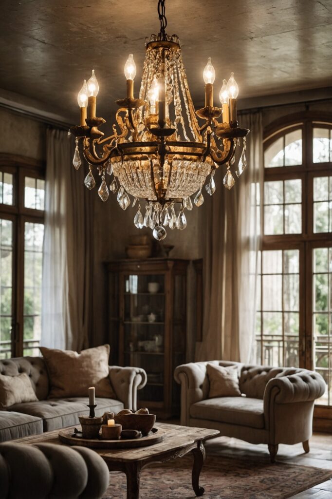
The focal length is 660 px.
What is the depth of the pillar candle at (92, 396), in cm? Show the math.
Edge pixels: (91, 386), (92, 405)
Real size ~ 13.1 cm
Size in pixels = sqrt((92 - 91)**2 + (405 - 386)**2) = 19 px
Distance from the camera = focal length * real size / size in pixels = 660 * 13.1 / 19 = 455.1 cm
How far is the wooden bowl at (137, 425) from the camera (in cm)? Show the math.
Edge pixels: (114, 420), (155, 421)
Real size ~ 28.5 cm
Size in pixels = sqrt((155 - 114)**2 + (421 - 420)**2) = 41 px
Distance from the camera = focal length * real size / size in pixels = 660 * 28.5 / 41 = 458.8 cm
